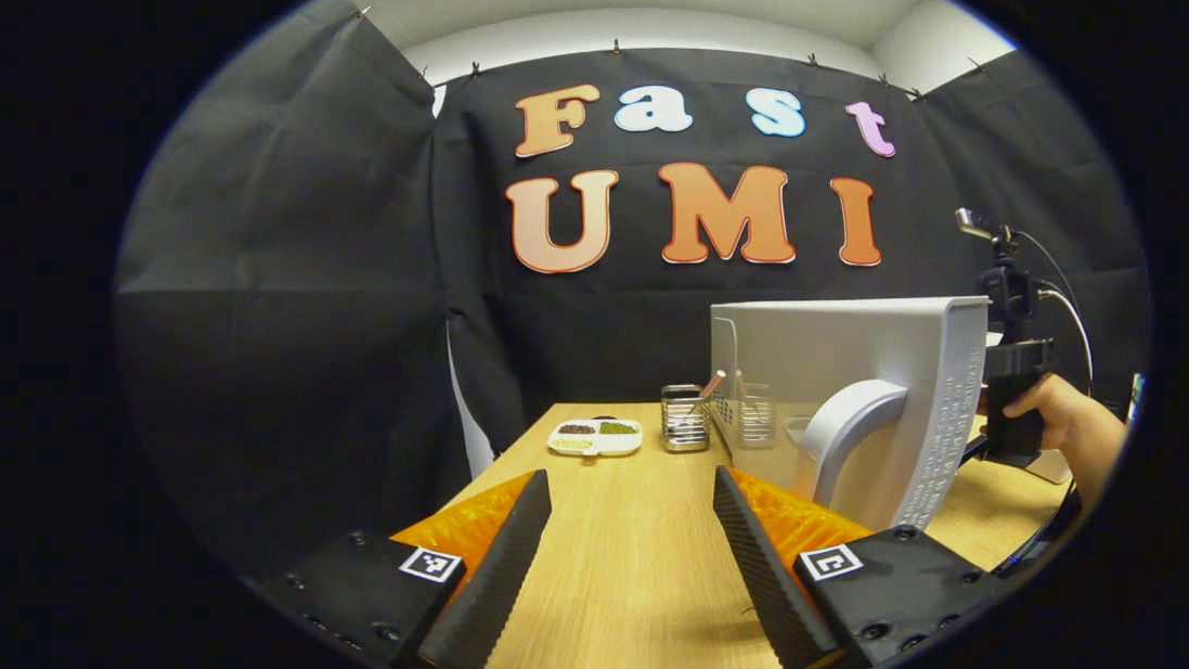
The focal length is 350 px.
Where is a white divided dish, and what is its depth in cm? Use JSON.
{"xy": [594, 445], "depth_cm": 55.4}
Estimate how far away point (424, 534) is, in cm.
7.9
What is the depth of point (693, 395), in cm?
62.0
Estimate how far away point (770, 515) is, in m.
0.097
